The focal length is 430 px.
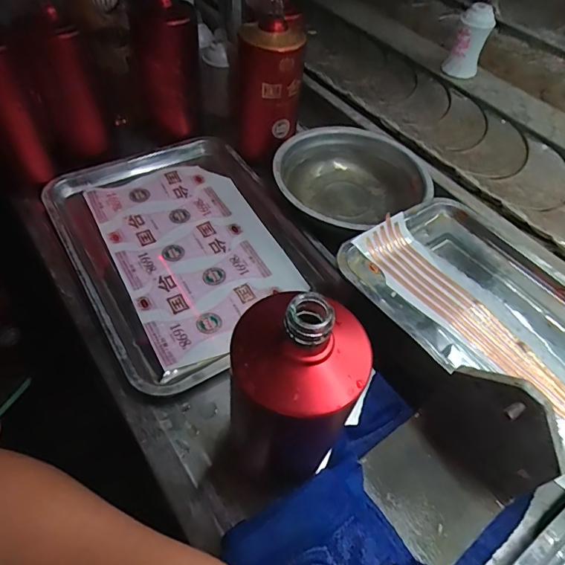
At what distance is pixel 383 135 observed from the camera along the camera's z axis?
0.632 metres

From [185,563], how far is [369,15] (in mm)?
1007

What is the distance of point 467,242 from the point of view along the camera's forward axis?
50.6cm

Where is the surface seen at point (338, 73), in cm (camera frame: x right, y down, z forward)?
(10.2, -37.9, 78.0)

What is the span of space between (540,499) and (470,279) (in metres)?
0.214

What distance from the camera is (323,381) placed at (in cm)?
23.3

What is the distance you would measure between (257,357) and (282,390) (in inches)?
0.94

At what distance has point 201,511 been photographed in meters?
0.343

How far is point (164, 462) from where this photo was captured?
36.4 cm

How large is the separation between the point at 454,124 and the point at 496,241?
0.278 m

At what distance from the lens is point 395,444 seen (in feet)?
1.262

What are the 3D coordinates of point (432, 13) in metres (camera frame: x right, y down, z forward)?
(0.339, -0.608, 0.975)

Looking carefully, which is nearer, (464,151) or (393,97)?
(464,151)

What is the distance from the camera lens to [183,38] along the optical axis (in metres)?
0.606

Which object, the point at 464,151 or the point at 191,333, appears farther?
the point at 464,151

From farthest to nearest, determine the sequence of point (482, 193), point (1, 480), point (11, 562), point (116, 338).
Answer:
point (482, 193) → point (116, 338) → point (1, 480) → point (11, 562)

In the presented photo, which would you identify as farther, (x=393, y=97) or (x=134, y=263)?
(x=393, y=97)

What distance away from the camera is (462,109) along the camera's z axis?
0.715 m

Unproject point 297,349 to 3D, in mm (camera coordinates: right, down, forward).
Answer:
(8, 37, 235)

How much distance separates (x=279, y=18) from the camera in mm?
504

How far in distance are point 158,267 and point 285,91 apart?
0.267 m

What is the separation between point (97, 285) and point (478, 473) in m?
0.421

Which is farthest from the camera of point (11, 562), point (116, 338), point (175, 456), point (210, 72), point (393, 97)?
point (393, 97)
